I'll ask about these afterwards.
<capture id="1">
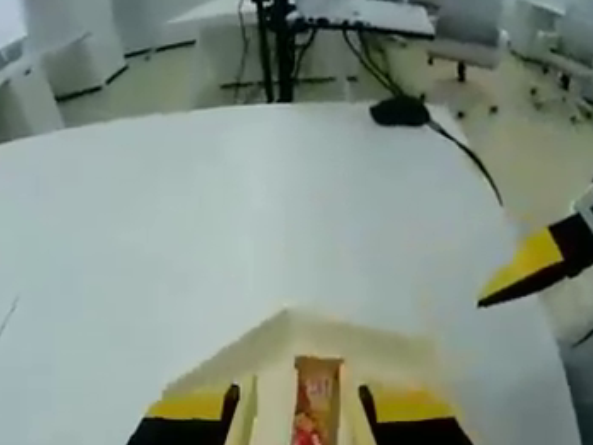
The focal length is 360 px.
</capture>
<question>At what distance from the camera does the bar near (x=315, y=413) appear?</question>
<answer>218mm</answer>
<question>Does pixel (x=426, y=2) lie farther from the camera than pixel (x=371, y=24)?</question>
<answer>Yes</answer>
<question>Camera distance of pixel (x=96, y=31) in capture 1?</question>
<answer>3184mm</answer>
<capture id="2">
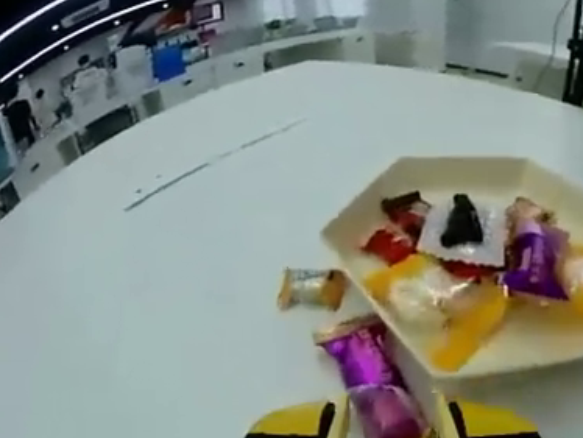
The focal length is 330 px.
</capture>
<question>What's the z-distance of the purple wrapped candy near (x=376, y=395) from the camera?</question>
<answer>121mm</answer>
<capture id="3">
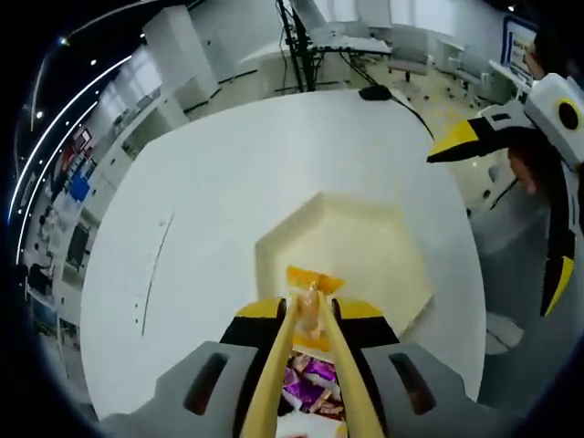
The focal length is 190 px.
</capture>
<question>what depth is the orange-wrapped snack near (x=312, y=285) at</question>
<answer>139mm</answer>
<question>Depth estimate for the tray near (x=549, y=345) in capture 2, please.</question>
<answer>123mm</answer>
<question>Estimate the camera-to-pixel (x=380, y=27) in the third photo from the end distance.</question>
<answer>560mm</answer>
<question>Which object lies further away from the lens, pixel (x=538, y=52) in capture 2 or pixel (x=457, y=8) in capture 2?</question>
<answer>Pixel (x=457, y=8) in capture 2</answer>
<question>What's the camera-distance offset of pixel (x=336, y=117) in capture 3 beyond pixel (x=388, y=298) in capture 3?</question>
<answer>221mm</answer>
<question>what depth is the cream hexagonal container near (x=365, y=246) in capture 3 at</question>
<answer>242mm</answer>
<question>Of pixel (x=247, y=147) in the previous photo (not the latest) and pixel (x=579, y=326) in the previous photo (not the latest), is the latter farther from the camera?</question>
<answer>No</answer>
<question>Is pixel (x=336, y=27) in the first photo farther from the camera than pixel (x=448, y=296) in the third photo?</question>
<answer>Yes</answer>
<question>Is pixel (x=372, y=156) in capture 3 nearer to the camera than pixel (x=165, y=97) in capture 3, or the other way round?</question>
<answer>Pixel (x=372, y=156) in capture 3</answer>
